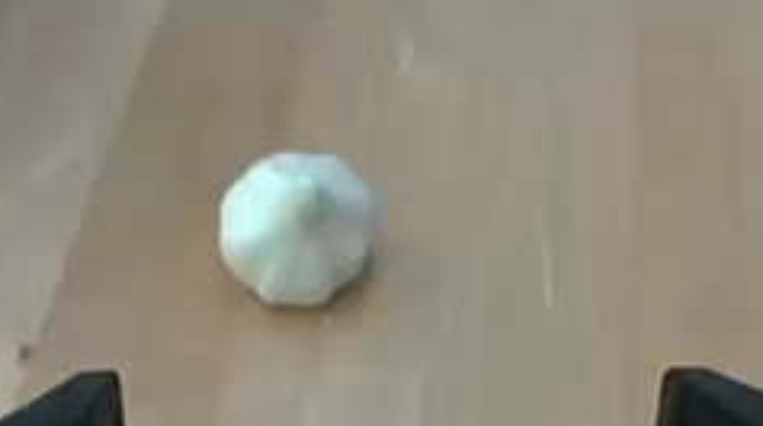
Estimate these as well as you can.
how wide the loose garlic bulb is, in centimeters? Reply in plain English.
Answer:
Measured across, the loose garlic bulb comes to 3.8 centimetres.
